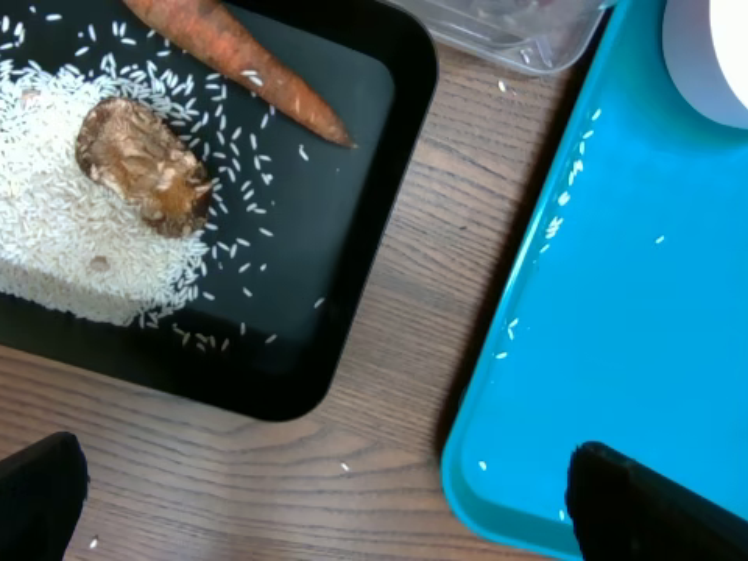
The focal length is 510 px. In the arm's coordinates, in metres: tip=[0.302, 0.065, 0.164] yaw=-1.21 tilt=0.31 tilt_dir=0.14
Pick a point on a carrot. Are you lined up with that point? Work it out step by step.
Carrot: pixel (197, 22)
Going straight down, the gripper lands at: (302, 298)
Offset right in the image ≈ -0.046 m
Offset up in the image ≈ 0.124 m
Image right, in the arm's axes = (cos(yaw), sin(yaw)) = (cos(-1.21), sin(-1.21)) = (0.353, -0.936)
Image up, in the arm's axes = (-sin(yaw), cos(yaw)) = (0.936, 0.353)
Move = offset right · image right + offset up · image up = -0.046 · (0.353, -0.936) + 0.124 · (0.936, 0.353) = (0.100, 0.087) m
Goal = tip + move = (0.302, 0.065) + (0.100, 0.087) = (0.402, 0.152) m
Distance to move = √(0.100² + 0.087²) = 0.133 m
Lined up (within 0.02 m)? 0.133 ≥ 0.02, so no
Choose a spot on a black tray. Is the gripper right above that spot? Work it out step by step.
Black tray: pixel (352, 44)
Going straight down, the gripper lands at: (302, 298)
Offset right in the image ≈ 0.023 m
Offset up in the image ≈ 0.123 m
Image right, in the arm's axes = (cos(yaw), sin(yaw)) = (cos(-1.21), sin(-1.21)) = (0.353, -0.936)
Image up, in the arm's axes = (-sin(yaw), cos(yaw)) = (0.936, 0.353)
Move = offset right · image right + offset up · image up = 0.023 · (0.353, -0.936) + 0.123 · (0.936, 0.353) = (0.123, 0.022) m
Goal = tip + move = (0.302, 0.065) + (0.123, 0.022) = (0.425, 0.087) m
Distance to move = √(0.123² + 0.022²) = 0.125 m
Lined up (within 0.02 m)? 0.125 ≥ 0.02, so no
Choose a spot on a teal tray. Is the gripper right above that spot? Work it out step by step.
Teal tray: pixel (655, 357)
Going straight down, the gripper lands at: (302, 298)
Offset right in the image ≈ 0.198 m
Offset up in the image ≈ -0.034 m
Image right, in the arm's axes = (cos(yaw), sin(yaw)) = (cos(-1.21), sin(-1.21)) = (0.353, -0.936)
Image up, in the arm's axes = (-sin(yaw), cos(yaw)) = (0.936, 0.353)
Move = offset right · image right + offset up · image up = 0.198 · (0.353, -0.936) + (-0.034) · (0.936, 0.353) = (0.038, -0.197) m
Goal = tip + move = (0.302, 0.065) + (0.038, -0.197) = (0.340, -0.132) m
Distance to move = √(0.038² + (-0.197)²) = 0.201 m
Lined up (within 0.02 m)? 0.201 ≥ 0.02, so no
